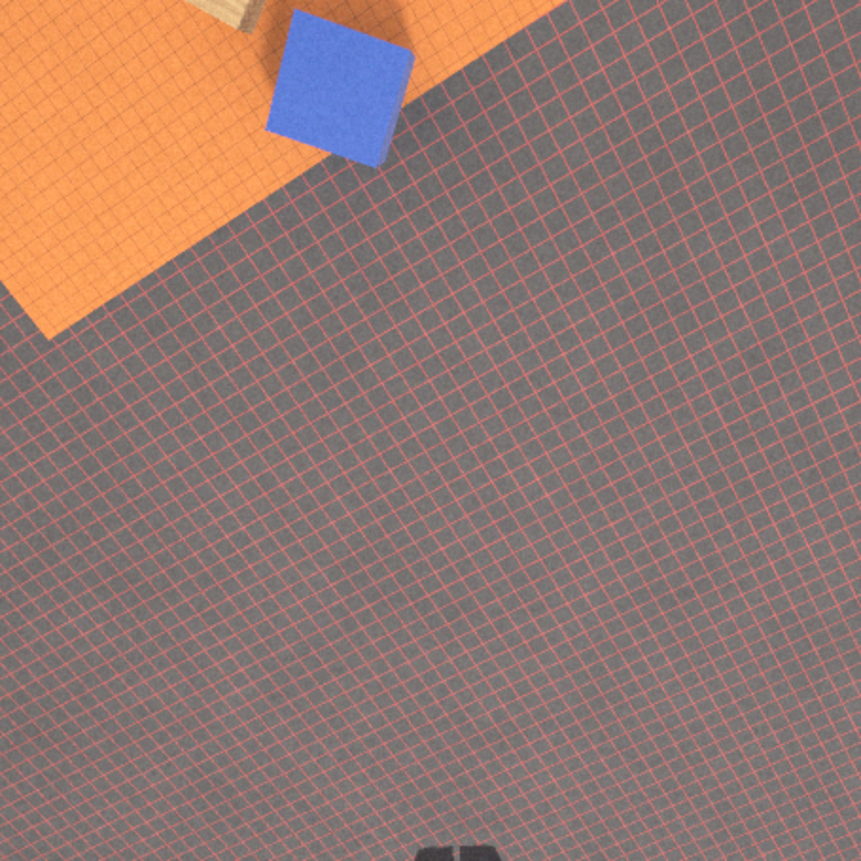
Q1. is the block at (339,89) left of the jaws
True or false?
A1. True

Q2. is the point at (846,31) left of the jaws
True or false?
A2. False

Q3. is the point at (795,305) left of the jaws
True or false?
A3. False

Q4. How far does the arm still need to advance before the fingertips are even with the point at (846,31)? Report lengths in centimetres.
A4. About 33.3 cm

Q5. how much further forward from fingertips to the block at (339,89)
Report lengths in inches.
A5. About 11.4 in

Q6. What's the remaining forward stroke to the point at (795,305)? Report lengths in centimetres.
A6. About 33.8 cm

